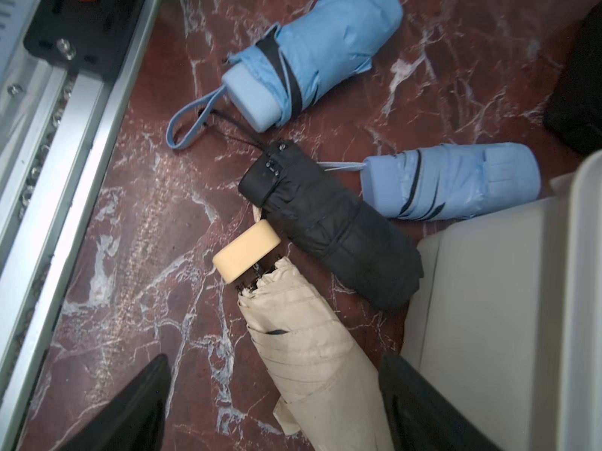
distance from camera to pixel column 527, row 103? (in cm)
31.9 centimetres
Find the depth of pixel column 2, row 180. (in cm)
17.6 centimetres
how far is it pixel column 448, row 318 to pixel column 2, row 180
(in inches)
13.6 inches
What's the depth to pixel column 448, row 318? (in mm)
180 millimetres
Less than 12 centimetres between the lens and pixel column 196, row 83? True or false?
false
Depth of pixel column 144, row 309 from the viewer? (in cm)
19.3 centimetres
